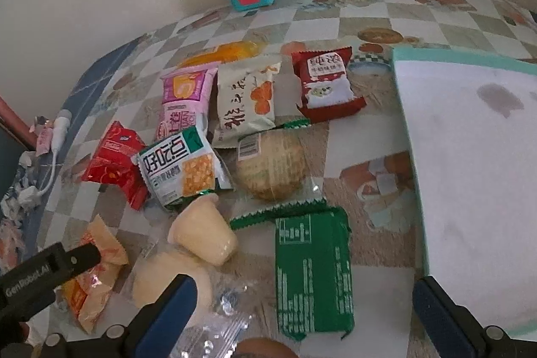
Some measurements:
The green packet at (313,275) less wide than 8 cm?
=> yes
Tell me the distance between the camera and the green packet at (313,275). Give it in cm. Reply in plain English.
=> About 13.7 cm from the camera.
